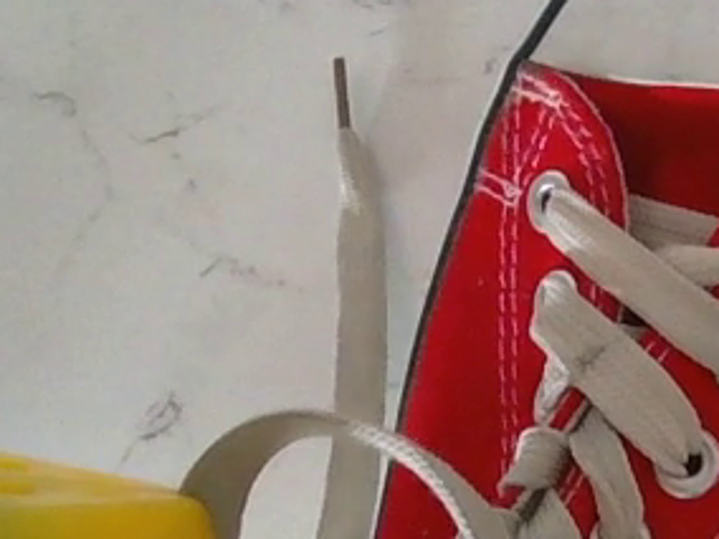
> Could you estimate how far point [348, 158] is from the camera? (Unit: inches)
9.0
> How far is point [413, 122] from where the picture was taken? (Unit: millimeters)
221
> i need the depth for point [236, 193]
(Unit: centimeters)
24.3
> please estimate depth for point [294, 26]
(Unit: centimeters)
24.7
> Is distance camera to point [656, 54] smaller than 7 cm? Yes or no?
no
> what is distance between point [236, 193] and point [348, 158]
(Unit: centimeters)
3.1
